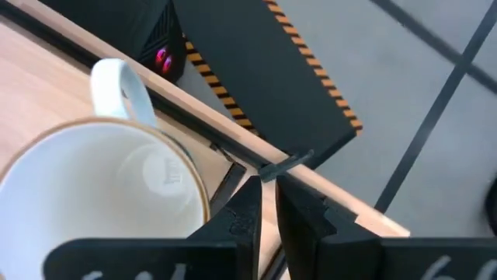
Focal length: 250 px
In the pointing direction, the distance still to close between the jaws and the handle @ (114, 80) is 4 centimetres.
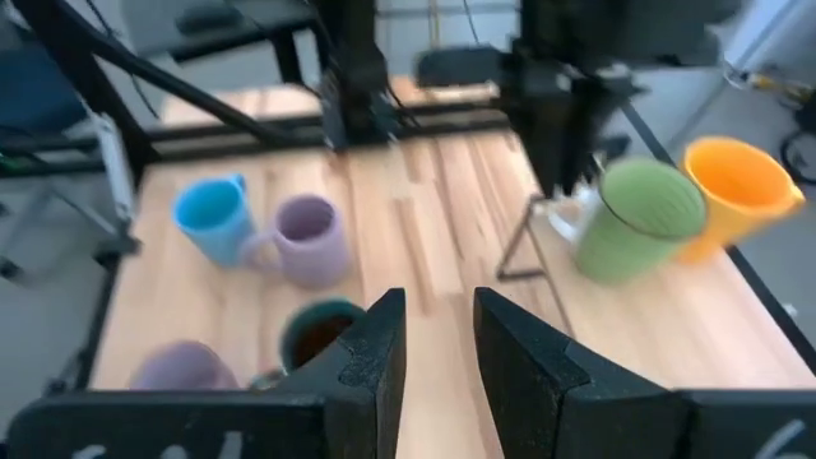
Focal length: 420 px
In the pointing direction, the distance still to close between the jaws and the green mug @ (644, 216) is 27 centimetres.
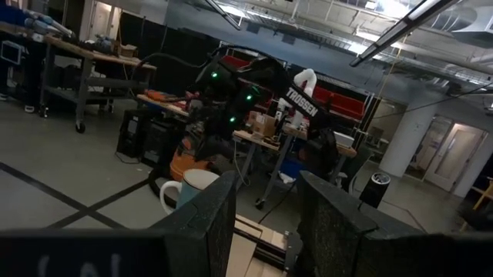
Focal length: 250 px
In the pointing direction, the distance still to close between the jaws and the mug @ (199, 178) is 37 centimetres.
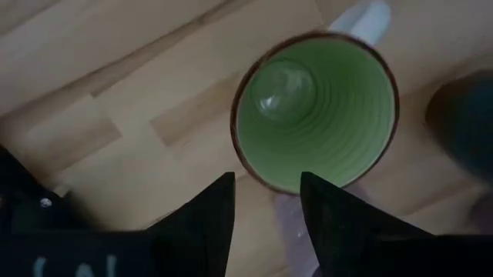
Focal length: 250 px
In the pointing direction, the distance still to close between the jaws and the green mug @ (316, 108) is 10 centimetres.
